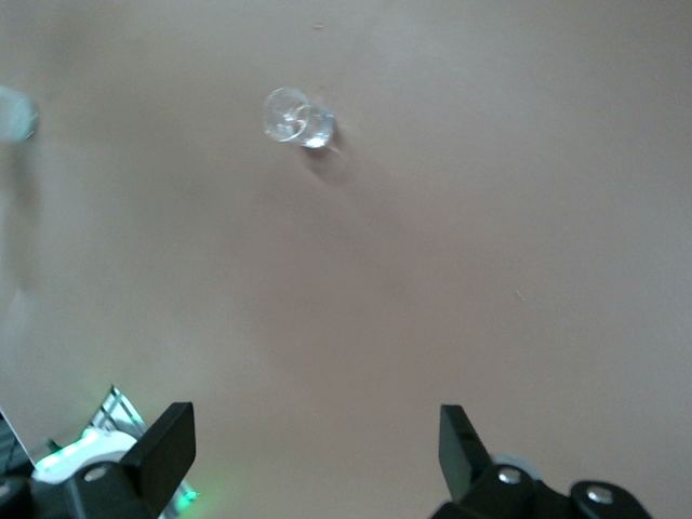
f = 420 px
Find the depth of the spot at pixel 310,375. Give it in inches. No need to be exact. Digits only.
18
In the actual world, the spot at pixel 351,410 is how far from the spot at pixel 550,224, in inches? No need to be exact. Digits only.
11
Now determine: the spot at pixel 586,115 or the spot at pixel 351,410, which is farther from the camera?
spot at pixel 351,410
